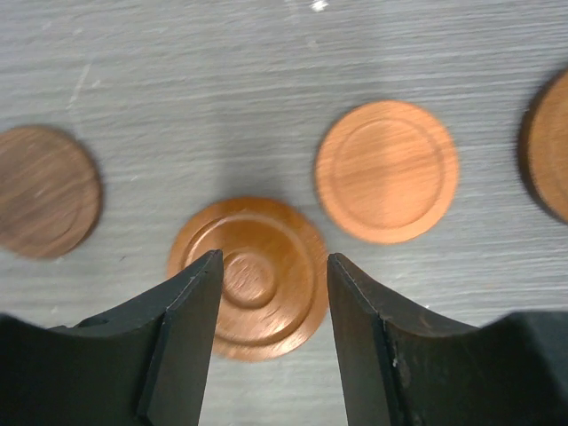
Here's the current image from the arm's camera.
**teleop here, will the light orange coaster fit between the pads at 6 centimeters open?**
nope

